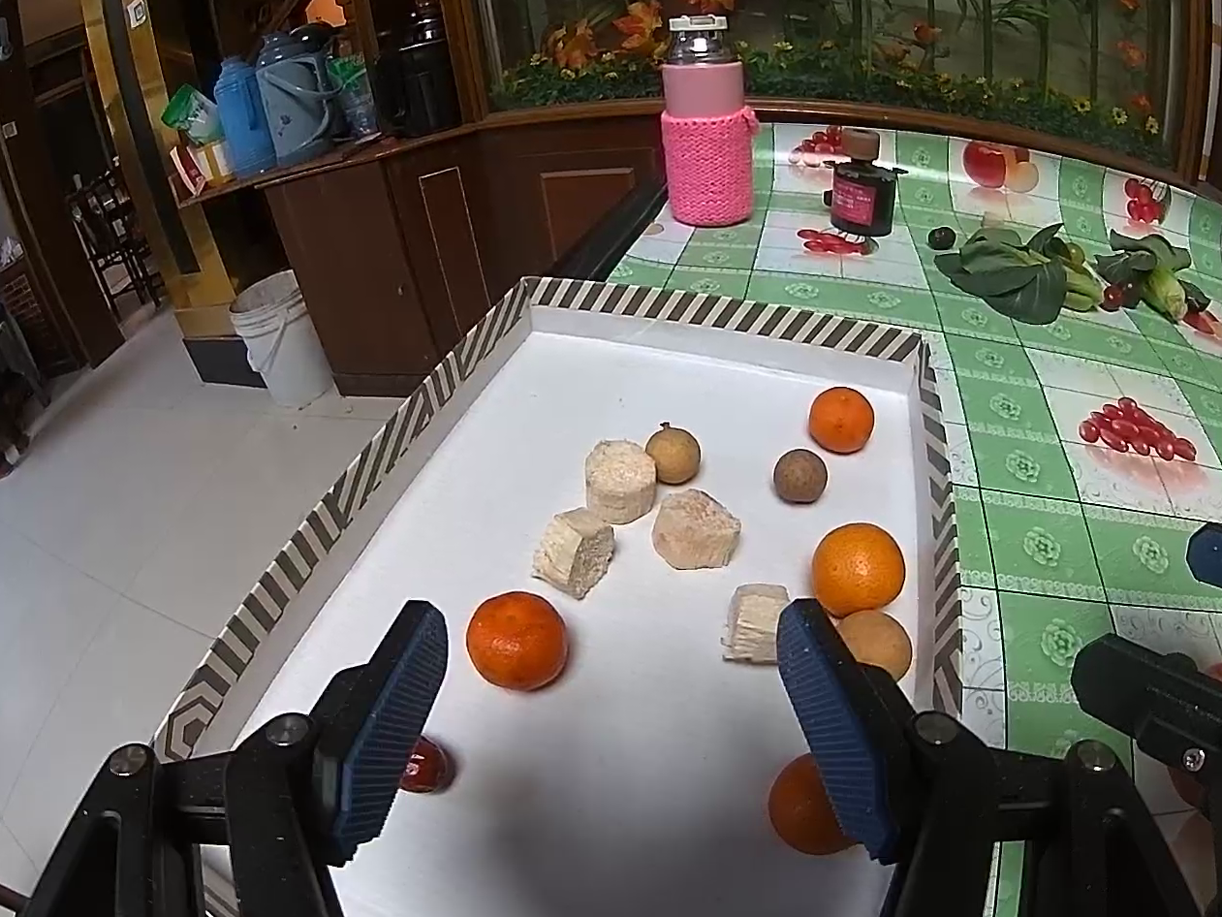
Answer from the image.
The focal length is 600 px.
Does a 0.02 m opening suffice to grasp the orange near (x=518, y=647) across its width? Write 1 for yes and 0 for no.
0
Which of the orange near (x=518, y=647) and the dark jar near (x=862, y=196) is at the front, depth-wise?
orange
